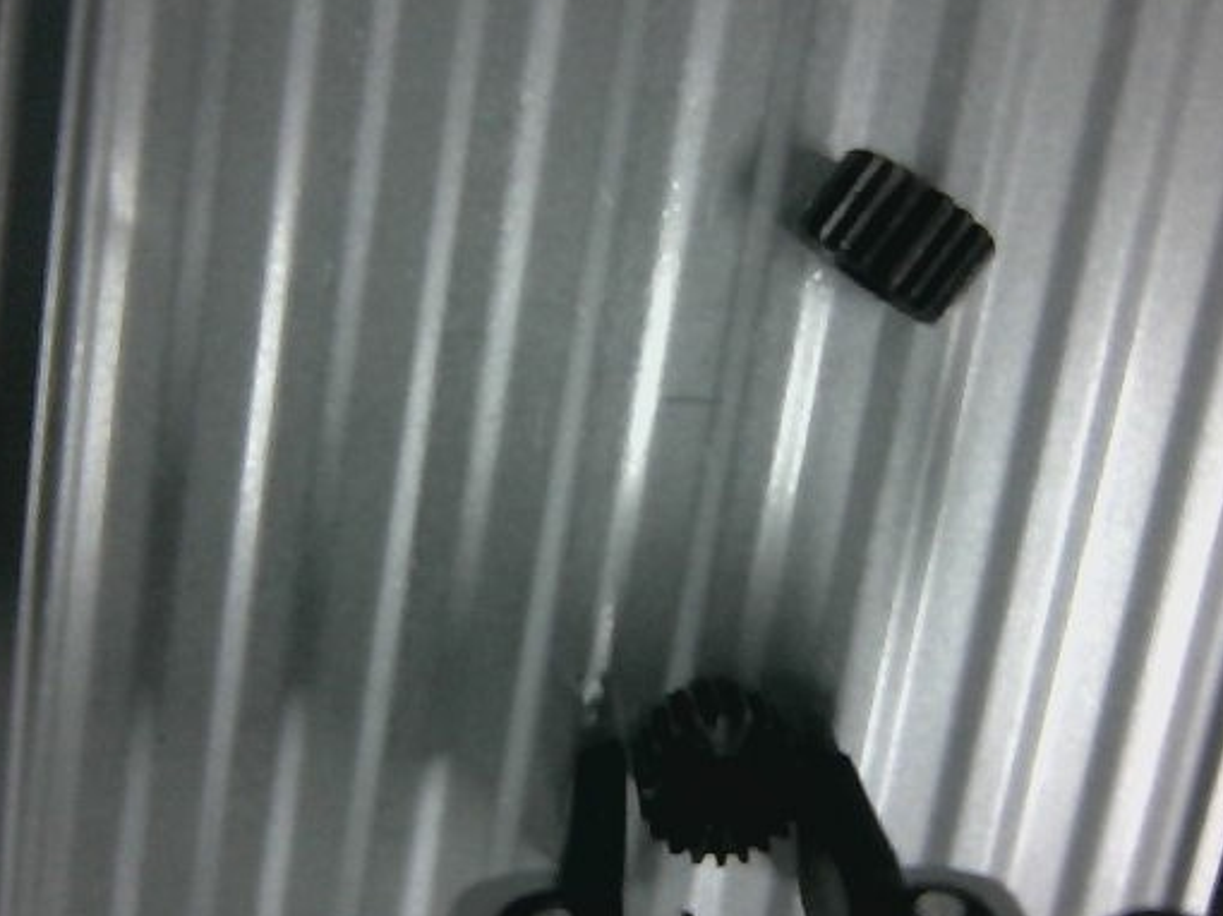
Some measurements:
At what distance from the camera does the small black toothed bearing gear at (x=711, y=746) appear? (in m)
0.146m.
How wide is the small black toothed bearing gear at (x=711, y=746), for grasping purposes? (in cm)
2.1cm.
